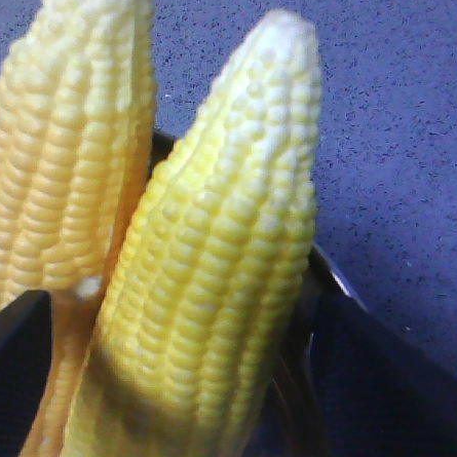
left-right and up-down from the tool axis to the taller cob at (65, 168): 2.6 cm to the left; 3.8 cm up.
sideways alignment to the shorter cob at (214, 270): 0.5 cm to the right.
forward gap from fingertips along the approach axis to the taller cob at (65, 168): 0.5 cm.
